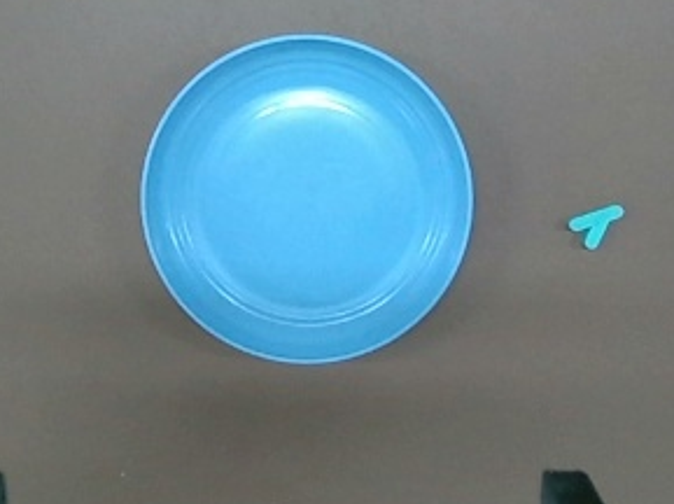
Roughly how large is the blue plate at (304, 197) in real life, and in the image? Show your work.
True span ~ 19.9 cm
Edge pixels: (141, 199), (474, 199)
Span in pixels = 474 - 141 = 333 px
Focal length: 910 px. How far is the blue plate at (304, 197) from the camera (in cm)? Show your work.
Distance from the camera = focal length * true span / span in pixels = 910 * 19.9 / 333 = 54.4 cm
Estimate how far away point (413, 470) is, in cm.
57.5
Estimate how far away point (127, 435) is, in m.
0.571
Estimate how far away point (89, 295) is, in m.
0.565
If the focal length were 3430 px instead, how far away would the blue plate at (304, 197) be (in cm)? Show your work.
Distance from the camera = focal length * true span / span in pixels = 3430 * 19.9 / 333 = 205.0 cm
